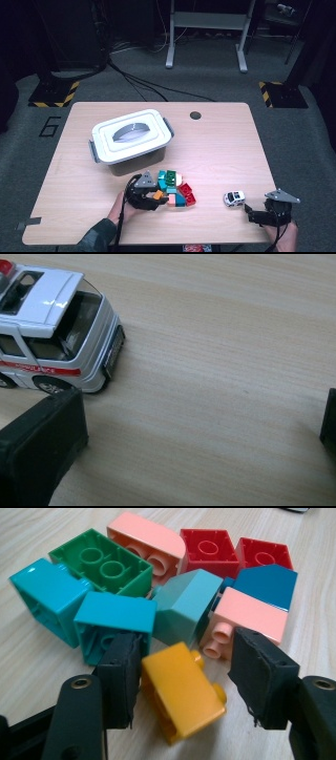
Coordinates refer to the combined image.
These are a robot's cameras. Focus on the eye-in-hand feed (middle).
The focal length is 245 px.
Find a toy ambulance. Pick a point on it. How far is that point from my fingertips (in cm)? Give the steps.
Where the fingertips would meet: at (200, 394), depth ≈ 11.2 cm
Toy ambulance: at (36, 332), depth ≈ 7.5 cm
Ahead = object depth - fingertip depth = 7.5 - 11.2 = -3.7 cm
Right of the fingertips ≈ -5.4 cm
Down from the fingertips ≈ -2.1 cm
Total distance = √(ahead² + right² + down²) = √((-3.7)² + (-5.4)² + (-2.1)²) = 6.9 cm
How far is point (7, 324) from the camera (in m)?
0.08
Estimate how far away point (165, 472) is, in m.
0.09
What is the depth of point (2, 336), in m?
0.08
